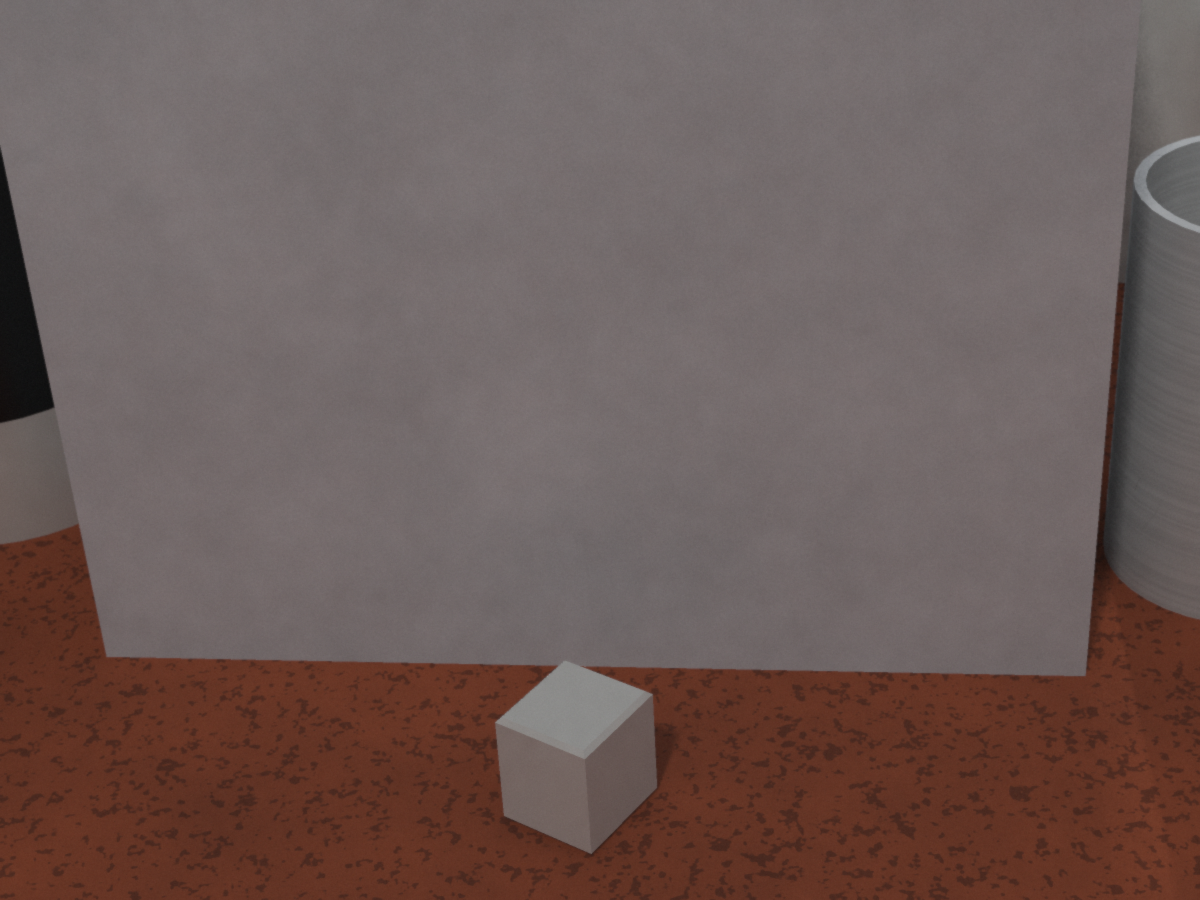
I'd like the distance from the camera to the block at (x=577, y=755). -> The range from the camera to the block at (x=577, y=755) is 50.3 centimeters.
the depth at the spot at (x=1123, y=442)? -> The spot at (x=1123, y=442) sits 58.5 centimeters from the camera.
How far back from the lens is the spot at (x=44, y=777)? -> The distance between the lens and the spot at (x=44, y=777) is 55.3 centimeters.
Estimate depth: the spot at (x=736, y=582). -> The scene depth at the spot at (x=736, y=582) is 56.2 centimeters.
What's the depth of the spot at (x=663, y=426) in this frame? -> The distance from the camera to the spot at (x=663, y=426) is 54.0 centimeters.
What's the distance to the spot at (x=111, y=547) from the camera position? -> From the lens, the spot at (x=111, y=547) is about 57.6 centimeters away.
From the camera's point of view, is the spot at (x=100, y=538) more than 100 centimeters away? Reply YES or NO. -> NO
